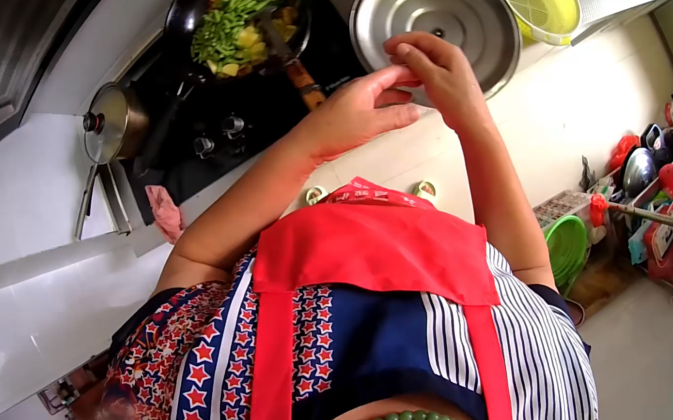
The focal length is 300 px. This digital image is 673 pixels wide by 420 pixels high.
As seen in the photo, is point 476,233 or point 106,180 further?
point 106,180

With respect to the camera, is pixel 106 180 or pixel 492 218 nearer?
pixel 492 218

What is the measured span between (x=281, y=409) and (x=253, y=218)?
203 mm

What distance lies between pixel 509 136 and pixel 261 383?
149.9cm

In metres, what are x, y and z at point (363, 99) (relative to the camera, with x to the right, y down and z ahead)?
(0.026, -0.101, 0.261)

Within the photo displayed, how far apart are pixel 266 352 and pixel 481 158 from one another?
10.59 inches

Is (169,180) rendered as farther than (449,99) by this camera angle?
Yes

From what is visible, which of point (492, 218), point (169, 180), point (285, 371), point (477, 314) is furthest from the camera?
point (169, 180)

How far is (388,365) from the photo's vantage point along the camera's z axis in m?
0.152

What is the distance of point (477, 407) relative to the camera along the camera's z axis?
0.131 metres

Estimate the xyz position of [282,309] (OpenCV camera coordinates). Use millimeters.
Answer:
(-37, 69, 196)

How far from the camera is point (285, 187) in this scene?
0.969ft

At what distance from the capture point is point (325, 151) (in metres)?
0.269

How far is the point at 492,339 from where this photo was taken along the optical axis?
0.571 feet

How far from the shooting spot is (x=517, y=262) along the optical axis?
12.56 inches

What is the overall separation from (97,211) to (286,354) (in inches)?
32.20

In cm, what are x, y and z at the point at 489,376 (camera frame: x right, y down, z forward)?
(9.7, 10.5, 14.9)

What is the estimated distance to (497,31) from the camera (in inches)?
16.33

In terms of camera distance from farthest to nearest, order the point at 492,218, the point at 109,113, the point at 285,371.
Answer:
the point at 109,113
the point at 492,218
the point at 285,371

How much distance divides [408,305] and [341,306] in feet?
0.152

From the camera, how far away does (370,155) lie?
1.363m

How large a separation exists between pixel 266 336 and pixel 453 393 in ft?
0.395

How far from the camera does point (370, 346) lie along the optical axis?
0.164 metres
